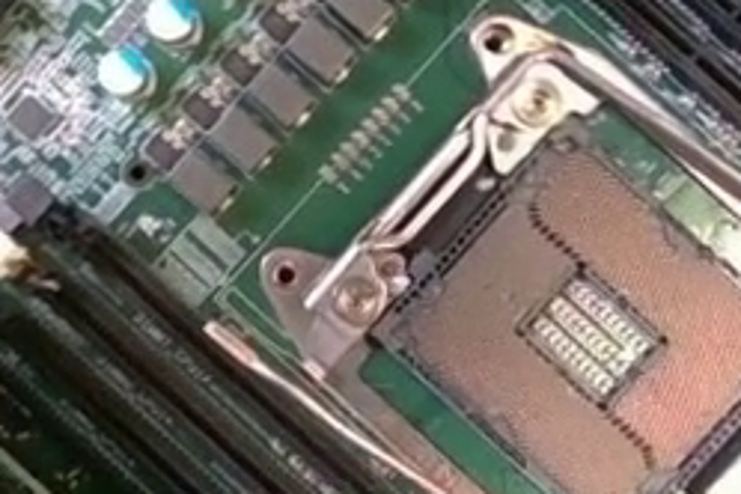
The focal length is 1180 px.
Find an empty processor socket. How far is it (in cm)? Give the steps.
Location: (596, 334)
Endpoints: (462, 224), (716, 444)
Size in pixels = √((716 - 462)² + (444 - 224)²) = 336 px
Actual size ≈ 5.8 cm
Depth = focal length · actual size / size in pixels = 1180 · 5.8 / 336 = 20.4 cm
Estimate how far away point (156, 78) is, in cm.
21.1
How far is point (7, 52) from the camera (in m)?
0.214
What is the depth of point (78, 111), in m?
0.213
